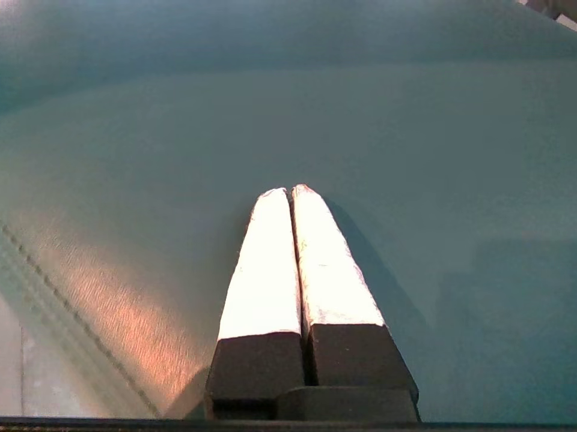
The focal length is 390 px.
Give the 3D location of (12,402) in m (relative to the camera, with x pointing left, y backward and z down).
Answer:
(0.422, -0.554, 0.287)

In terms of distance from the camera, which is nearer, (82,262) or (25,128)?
(82,262)

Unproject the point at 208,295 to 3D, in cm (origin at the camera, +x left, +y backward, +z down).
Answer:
(2.7, -12.9, 2.7)

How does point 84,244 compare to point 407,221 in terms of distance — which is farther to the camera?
point 407,221

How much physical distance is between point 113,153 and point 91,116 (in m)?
0.029

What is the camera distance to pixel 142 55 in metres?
0.212

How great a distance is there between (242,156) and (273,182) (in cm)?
2.1

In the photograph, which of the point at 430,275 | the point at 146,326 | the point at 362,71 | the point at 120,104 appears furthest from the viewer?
the point at 362,71

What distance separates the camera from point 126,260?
0.437 ft

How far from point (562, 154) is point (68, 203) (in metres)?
0.243

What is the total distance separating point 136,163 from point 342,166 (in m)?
0.091

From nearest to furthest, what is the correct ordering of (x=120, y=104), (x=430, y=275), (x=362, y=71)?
1. (x=430, y=275)
2. (x=120, y=104)
3. (x=362, y=71)

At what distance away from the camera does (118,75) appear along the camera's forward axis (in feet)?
0.649

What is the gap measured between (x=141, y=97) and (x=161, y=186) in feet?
0.203

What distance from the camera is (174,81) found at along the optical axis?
0.201 meters

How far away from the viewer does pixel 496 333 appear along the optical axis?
14.1cm

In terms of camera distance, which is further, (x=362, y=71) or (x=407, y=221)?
(x=362, y=71)

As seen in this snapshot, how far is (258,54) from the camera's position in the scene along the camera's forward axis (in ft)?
0.743

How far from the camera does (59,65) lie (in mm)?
197

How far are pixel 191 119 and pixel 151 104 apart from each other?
0.073 feet

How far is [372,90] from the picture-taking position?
0.222 meters

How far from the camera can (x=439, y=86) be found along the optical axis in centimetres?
23.8

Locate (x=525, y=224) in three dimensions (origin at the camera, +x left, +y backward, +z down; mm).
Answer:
(-103, -180, 4)
